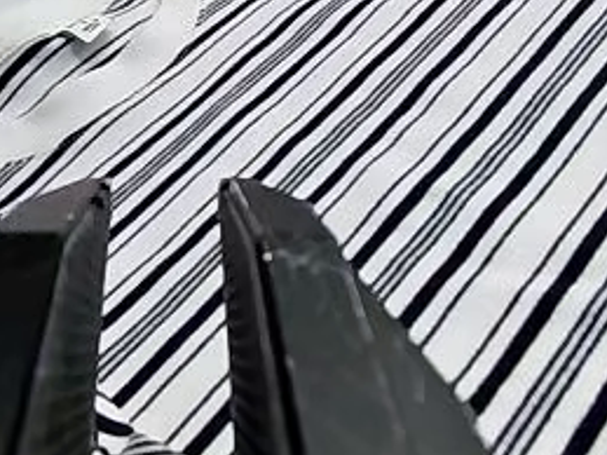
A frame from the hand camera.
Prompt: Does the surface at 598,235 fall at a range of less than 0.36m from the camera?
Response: yes

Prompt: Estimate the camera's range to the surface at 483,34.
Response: 0.219m

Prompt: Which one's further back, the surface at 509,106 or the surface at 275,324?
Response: the surface at 509,106

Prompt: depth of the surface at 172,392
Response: 0.149m

